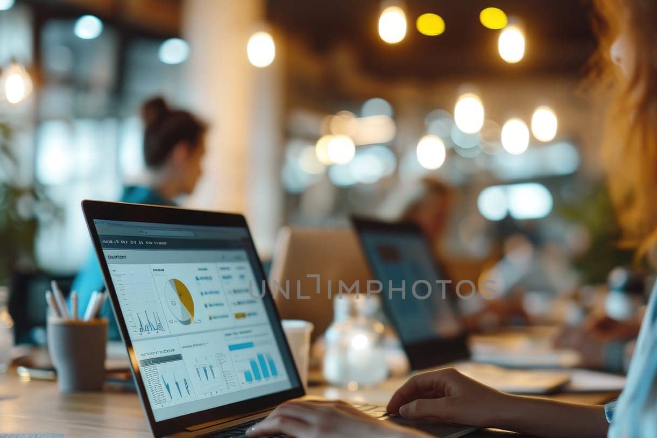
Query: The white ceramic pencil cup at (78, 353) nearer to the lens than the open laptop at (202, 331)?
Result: no
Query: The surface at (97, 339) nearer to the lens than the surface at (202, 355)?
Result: no
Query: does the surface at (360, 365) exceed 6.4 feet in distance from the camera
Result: no
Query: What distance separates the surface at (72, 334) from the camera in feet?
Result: roughly 4 feet
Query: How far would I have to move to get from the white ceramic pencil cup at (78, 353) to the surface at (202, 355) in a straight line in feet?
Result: roughly 1 foot
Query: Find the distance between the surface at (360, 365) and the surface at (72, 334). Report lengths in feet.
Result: roughly 1 foot
